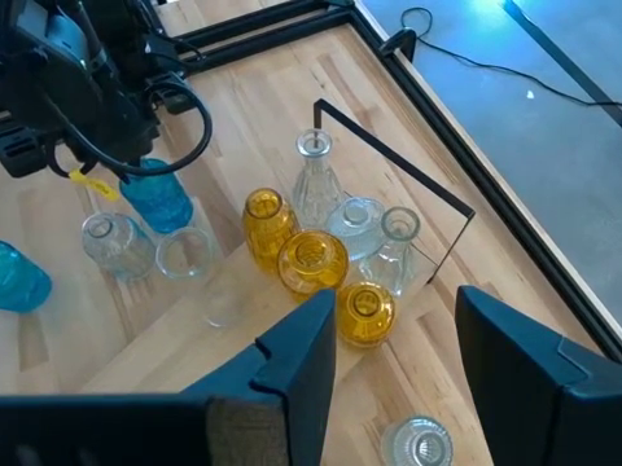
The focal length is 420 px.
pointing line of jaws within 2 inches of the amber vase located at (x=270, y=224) No
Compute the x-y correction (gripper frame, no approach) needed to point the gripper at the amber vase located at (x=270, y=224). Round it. 10 centimeters to the left, 8 centimeters down
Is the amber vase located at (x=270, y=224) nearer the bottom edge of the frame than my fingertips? No
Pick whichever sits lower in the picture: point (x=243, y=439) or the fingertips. Point (x=243, y=439)
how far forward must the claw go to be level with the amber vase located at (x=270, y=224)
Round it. ~30 centimeters
